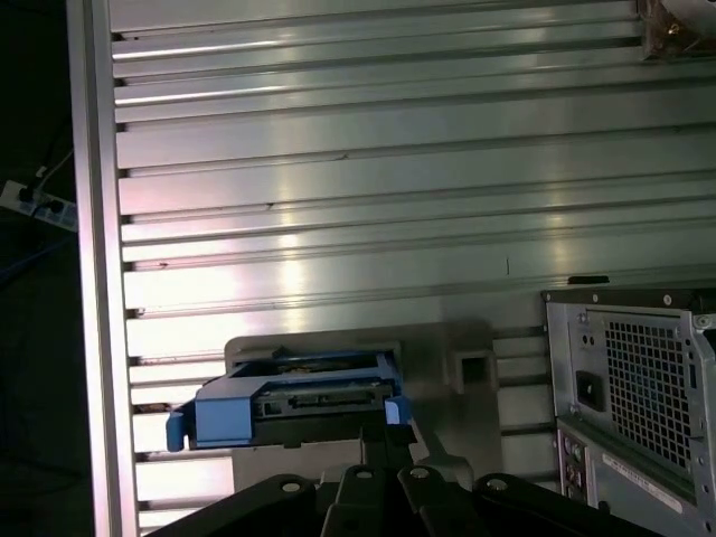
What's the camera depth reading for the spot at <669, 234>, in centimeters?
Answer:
approx. 36.9 cm
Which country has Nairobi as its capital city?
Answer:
Nairobi is the capital city of Kenya.
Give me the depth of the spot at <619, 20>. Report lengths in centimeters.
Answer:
approx. 37.8 cm
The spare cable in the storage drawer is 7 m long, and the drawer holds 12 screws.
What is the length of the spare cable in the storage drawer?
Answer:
The spare cable is 7 m long.
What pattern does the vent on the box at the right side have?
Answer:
It has a grid of many small openings.
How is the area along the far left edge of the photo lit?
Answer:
It is very dark.
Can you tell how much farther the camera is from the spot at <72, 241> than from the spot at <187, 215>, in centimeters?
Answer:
approx. 83.8 cm
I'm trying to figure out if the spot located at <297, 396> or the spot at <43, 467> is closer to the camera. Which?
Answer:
the spot located at <297, 396>
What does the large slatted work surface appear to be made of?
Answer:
Metal, likely aluminium.
